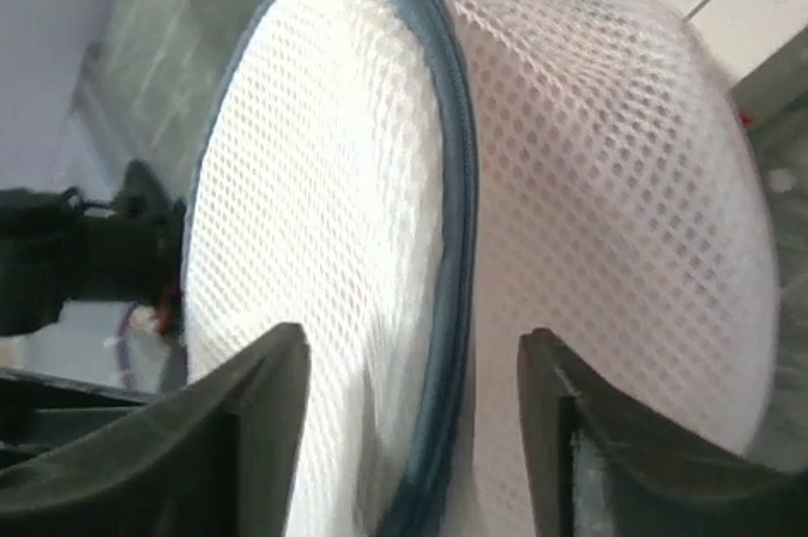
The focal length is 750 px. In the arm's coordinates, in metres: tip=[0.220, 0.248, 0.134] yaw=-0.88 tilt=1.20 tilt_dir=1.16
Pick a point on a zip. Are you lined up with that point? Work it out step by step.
Zip: pixel (456, 185)
Spot straight below the gripper: (412, 342)
Gap right in the image ≈ 0.021 m
Gap up in the image ≈ 0.028 m
Image right, in the arm's axes = (cos(yaw), sin(yaw)) = (cos(-0.88), sin(-0.88)) = (0.637, -0.771)
Image up, in the arm's axes = (-sin(yaw), cos(yaw)) = (0.771, 0.637)
Move = gap right × image right + gap up × image up = 0.021 × (0.637, -0.771) + 0.028 × (0.771, 0.637) = (0.035, 0.002) m
New position = tip + move = (0.220, 0.248) + (0.035, 0.002) = (0.255, 0.250) m
Length of the move = √(0.035² + 0.002²) = 0.035 m
Lined up (within 0.02 m)? 0.035 ≥ 0.02, so no
